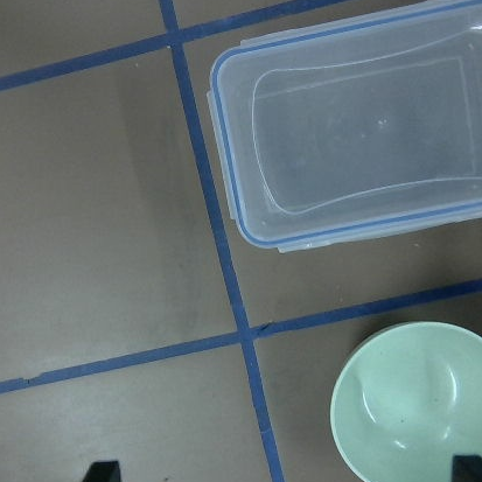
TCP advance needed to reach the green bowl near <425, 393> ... 278 millimetres
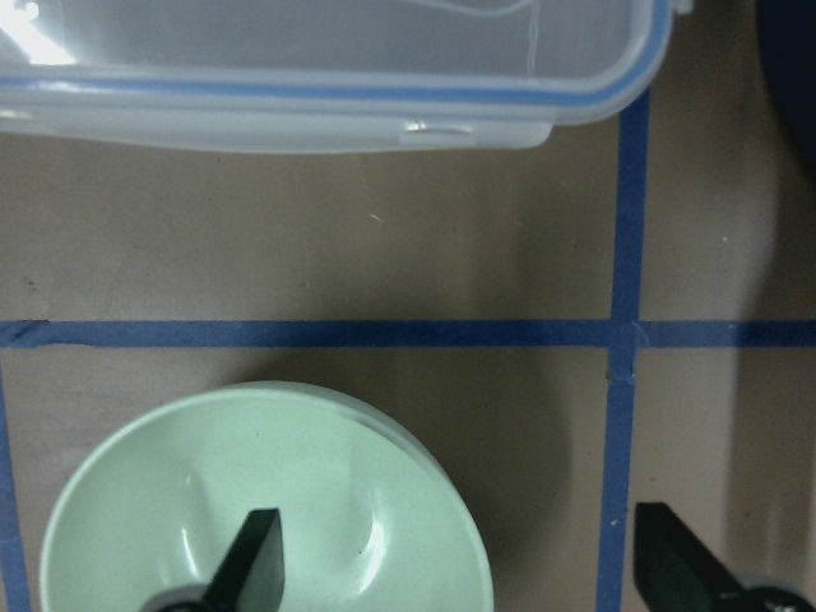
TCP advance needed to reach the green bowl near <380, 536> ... 60 millimetres
